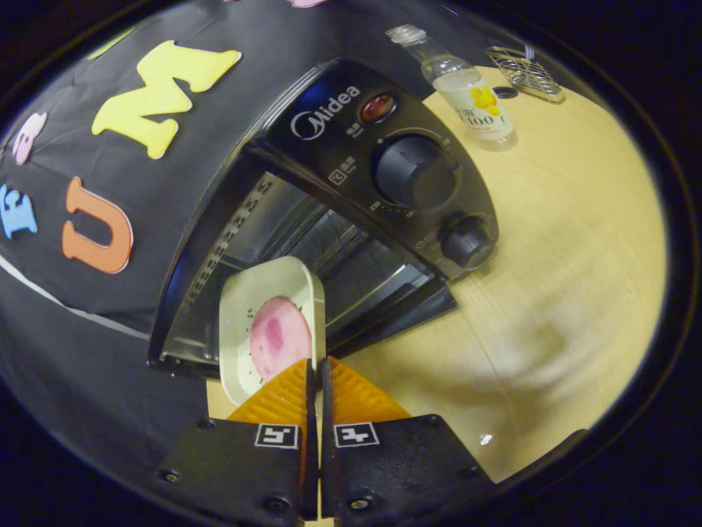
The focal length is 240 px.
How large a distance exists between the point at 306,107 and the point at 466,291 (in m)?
0.20

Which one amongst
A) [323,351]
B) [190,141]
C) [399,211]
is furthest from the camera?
[190,141]

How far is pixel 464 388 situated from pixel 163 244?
0.72 m

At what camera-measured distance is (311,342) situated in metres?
0.15

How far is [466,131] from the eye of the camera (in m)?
0.25

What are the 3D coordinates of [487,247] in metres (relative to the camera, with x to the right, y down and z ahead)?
(0.088, -0.012, 0.132)

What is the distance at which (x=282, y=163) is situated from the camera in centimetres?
8.4

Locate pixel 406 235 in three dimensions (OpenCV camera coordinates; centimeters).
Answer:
(3.2, -1.8, 13.1)

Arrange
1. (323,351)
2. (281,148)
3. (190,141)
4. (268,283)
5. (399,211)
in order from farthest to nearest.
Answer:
(190,141) > (268,283) > (323,351) > (399,211) > (281,148)

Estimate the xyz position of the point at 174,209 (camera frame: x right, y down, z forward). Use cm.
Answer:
(-42.7, -15.7, 44.5)

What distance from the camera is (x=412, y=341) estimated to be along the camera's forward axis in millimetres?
221

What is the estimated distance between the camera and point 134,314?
21.58 inches

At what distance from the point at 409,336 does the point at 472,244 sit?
0.14 metres

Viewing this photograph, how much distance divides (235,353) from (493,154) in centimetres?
37.8

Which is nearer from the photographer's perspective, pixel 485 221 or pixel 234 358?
pixel 485 221

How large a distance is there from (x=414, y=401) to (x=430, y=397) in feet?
0.06

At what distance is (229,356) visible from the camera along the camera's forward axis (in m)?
0.18

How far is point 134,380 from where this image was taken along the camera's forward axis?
0.45 m

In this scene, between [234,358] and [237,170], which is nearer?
[237,170]

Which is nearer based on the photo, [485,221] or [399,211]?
[399,211]

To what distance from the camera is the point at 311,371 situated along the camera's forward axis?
0.12m

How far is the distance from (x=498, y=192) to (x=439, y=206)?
15.7cm

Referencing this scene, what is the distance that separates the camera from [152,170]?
35.1 centimetres
